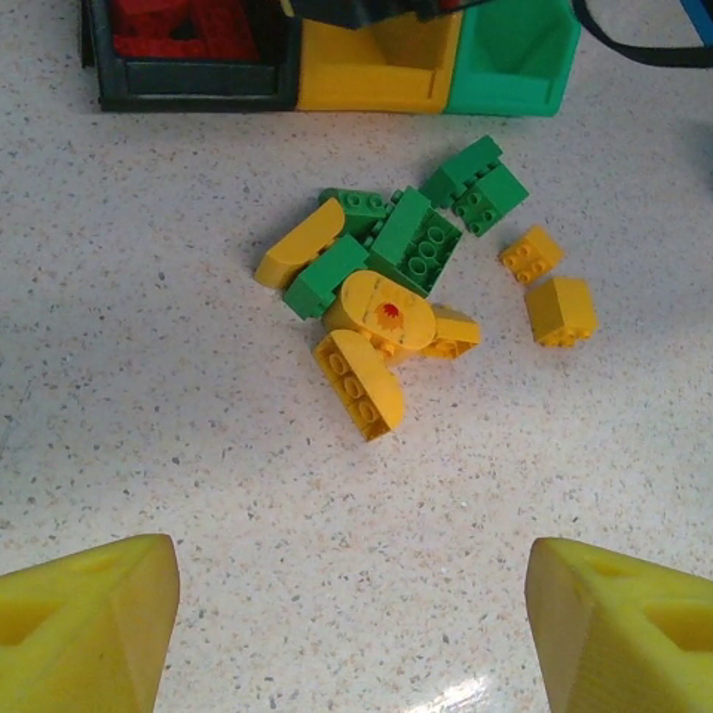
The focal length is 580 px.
Looking across the image horizontally, which side of the yellow bin at 413,60 are the gripper fingers on?
left
To put the curved yellow lego at 302,245 at the yellow bin at 413,60, which way in the frame must it move? Answer with up or down.
up
Find the curved yellow lego at 302,245 in the image. Is the yellow bin at 413,60 to the right or left of it?
right
